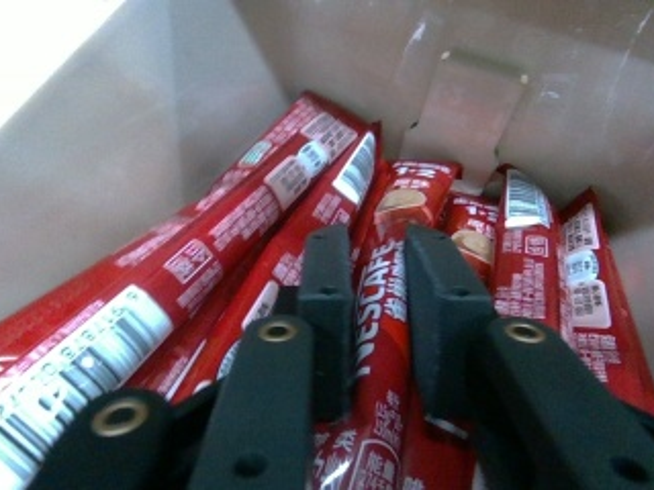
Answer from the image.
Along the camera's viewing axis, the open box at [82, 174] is 3.5 inches out.
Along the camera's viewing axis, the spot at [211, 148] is 5.0 inches out.
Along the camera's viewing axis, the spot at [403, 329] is 3.6 inches out.
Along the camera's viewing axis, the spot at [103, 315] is 3.1 inches out.
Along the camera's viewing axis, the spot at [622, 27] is 3.9 inches out.
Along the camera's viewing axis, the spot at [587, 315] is 4.1 inches out.
